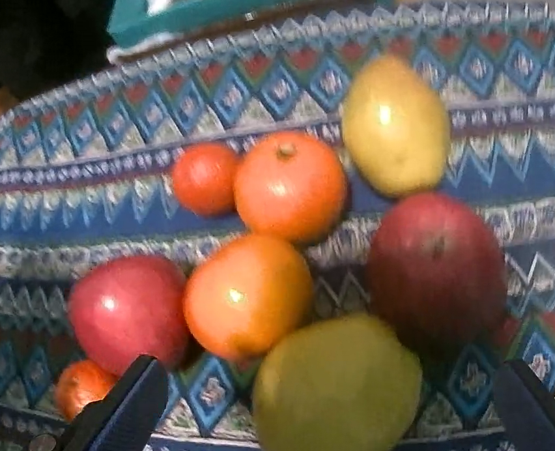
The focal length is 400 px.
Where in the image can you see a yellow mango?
(397, 124)

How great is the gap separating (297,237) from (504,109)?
0.168 metres

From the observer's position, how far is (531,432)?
74 mm

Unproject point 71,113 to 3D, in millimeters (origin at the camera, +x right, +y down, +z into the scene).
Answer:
(-194, -106, 332)

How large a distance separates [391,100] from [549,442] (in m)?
0.172

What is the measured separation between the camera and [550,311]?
0.581ft

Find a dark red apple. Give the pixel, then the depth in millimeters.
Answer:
(436, 270), 159 millimeters

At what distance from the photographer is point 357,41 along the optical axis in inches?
10.81

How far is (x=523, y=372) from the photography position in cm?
8.7

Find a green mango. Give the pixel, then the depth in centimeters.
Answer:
(337, 393), 14.1 centimeters

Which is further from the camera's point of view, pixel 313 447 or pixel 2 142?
pixel 2 142

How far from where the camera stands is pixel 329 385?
143 mm

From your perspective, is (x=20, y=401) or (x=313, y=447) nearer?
(x=313, y=447)

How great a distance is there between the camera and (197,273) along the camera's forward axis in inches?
7.47

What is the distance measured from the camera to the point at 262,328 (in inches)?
6.88

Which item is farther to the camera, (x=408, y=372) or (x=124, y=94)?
(x=124, y=94)

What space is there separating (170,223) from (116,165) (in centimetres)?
8.0

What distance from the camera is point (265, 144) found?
0.219 meters

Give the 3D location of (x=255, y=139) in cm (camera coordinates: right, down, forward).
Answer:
(-1.7, -6.0, 28.0)

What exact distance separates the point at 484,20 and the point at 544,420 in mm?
290
